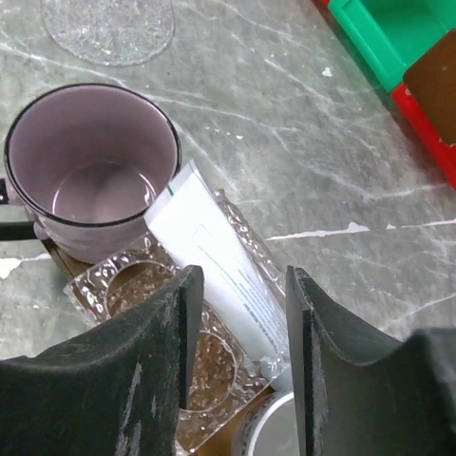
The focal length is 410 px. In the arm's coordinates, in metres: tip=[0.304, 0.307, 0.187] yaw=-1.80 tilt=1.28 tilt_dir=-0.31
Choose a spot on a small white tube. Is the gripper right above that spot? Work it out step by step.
Small white tube: pixel (185, 218)
Spot straight below the gripper: (211, 311)
Offset right in the image: about -0.019 m
Offset up in the image: about 0.039 m
Image right, in the arm's axes = (cos(yaw), sin(yaw)) = (cos(-1.80), sin(-1.80)) = (-0.227, -0.974)
Image up, in the arm's axes = (-sin(yaw), cos(yaw)) = (0.974, -0.227)
Move = offset right * image right + offset up * image up = -0.019 * (-0.227, -0.974) + 0.039 * (0.974, -0.227) = (0.042, 0.010) m
New position = tip + move = (0.304, 0.307) + (0.042, 0.010) = (0.346, 0.317) m
Length of the move = sqrt(0.042^2 + 0.010^2) = 0.043 m
Lined up (within 0.02 m)? 0.043 >= 0.02, so no
